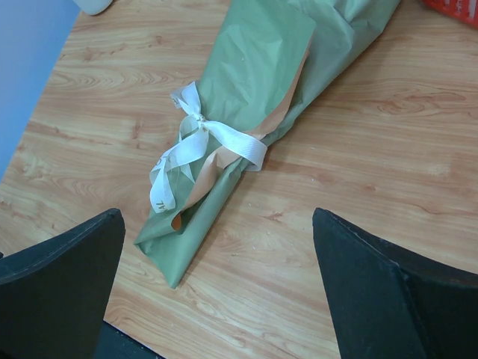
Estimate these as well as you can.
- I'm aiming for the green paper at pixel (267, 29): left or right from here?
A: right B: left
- A
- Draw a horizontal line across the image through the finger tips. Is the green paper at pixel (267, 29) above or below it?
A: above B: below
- A
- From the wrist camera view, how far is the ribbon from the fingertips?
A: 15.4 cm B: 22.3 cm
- B
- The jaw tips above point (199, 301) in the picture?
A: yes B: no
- A
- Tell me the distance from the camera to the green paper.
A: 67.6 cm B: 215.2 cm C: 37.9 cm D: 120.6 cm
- C
